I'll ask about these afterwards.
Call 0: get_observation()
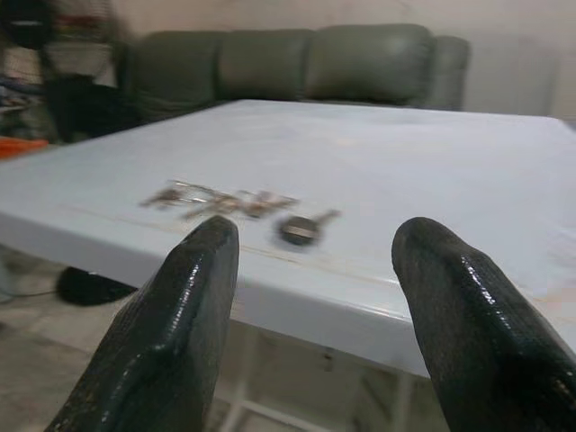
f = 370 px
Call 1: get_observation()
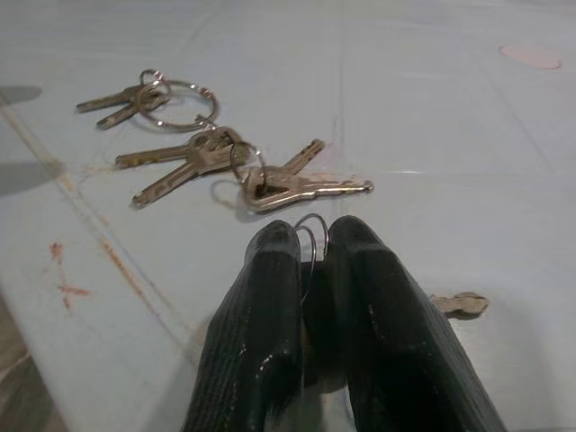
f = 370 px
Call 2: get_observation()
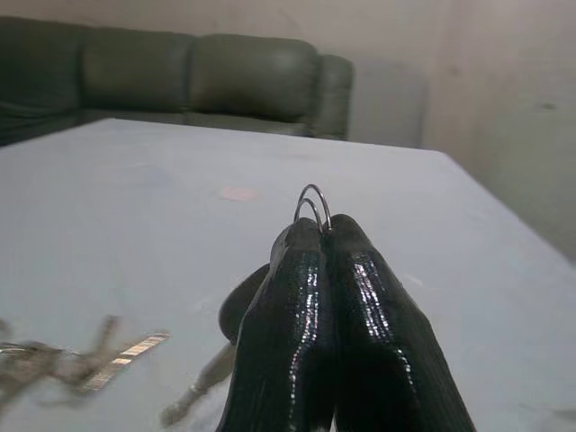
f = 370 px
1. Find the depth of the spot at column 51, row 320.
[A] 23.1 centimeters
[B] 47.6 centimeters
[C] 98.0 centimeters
[A]
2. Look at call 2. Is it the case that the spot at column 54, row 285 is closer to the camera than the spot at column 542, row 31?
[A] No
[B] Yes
[B]
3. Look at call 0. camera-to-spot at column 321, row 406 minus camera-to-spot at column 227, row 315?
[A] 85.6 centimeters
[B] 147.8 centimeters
[A]
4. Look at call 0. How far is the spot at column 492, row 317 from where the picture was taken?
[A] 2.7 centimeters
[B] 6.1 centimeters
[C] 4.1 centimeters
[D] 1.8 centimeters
[B]
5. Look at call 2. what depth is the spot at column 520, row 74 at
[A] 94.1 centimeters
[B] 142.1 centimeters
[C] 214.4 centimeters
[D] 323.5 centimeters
[A]
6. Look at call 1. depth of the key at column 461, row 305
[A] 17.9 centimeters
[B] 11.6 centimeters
[B]
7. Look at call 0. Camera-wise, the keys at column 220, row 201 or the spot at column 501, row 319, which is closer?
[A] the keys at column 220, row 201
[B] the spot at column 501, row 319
[B]
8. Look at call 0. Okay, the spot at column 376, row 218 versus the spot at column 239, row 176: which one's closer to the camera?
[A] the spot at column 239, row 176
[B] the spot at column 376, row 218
[B]
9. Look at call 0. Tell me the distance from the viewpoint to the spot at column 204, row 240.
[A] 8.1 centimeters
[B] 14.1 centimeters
[A]
